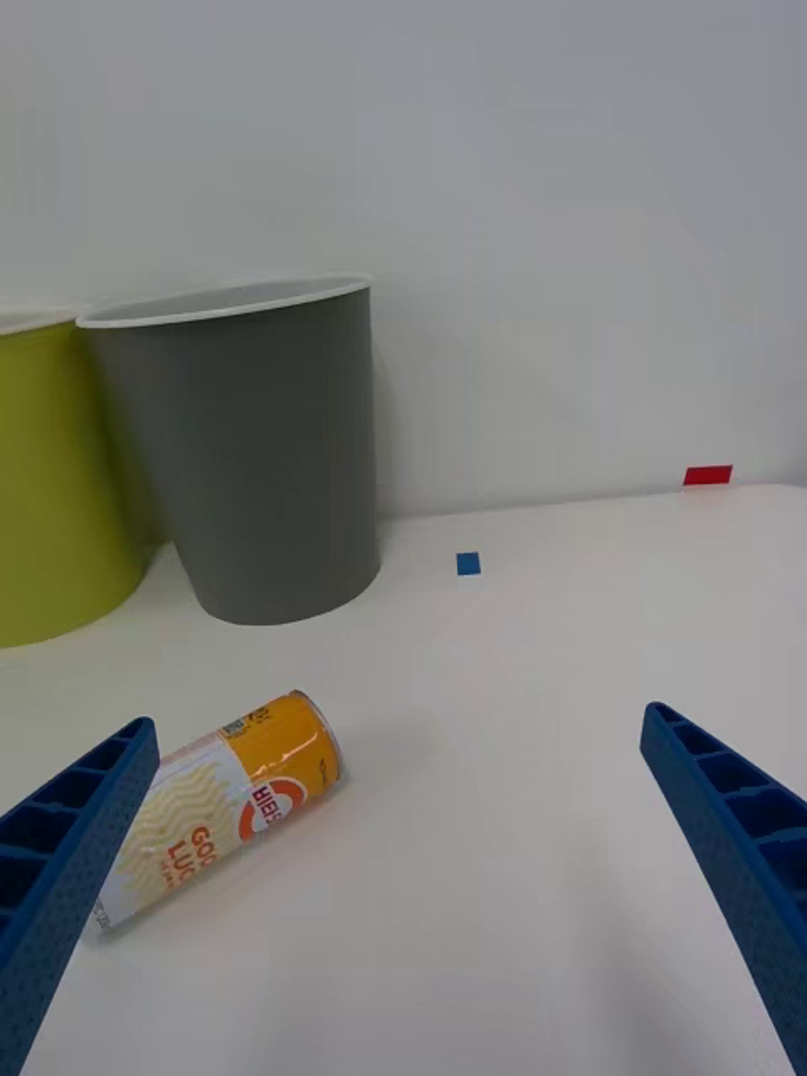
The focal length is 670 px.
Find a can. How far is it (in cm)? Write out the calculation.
Pixel: (219, 807)
Endpoints: (168, 755), (232, 853)
Apparent span = √((232 − 168)² + (853 − 755)²) = 117 px
True span ≈ 5.5 cm
Depth = focal length × true span / apparent span = 670 × 5.5 / 117 = 31.5 cm
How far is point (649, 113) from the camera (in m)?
0.494
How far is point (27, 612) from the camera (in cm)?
50.4
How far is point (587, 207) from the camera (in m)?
0.525
